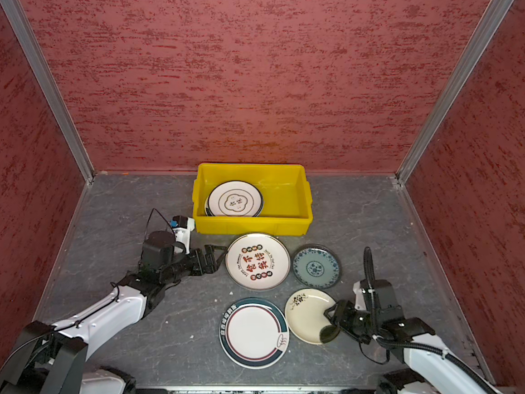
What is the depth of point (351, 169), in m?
1.28
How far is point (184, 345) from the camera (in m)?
0.85
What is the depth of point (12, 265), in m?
0.84
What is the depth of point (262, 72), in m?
0.96
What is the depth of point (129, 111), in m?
1.07
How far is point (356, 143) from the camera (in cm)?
117.7
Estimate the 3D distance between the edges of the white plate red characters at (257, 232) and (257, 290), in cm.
18.5
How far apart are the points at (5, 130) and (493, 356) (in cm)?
136.9
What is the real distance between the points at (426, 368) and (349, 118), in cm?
78.0
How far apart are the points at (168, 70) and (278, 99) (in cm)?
34.4
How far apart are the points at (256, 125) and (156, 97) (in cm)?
33.8
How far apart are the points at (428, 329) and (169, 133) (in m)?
0.92
